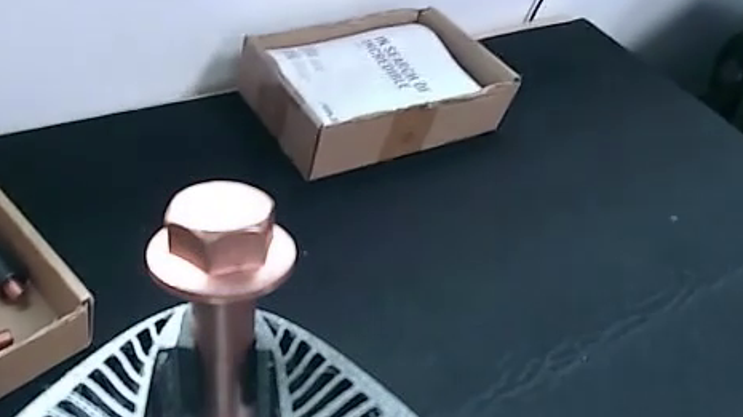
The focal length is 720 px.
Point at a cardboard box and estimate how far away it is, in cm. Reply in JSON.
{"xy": [325, 149], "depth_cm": 48.8}
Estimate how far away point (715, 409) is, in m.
0.451
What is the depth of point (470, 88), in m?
0.552
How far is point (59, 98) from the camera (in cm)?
50.6
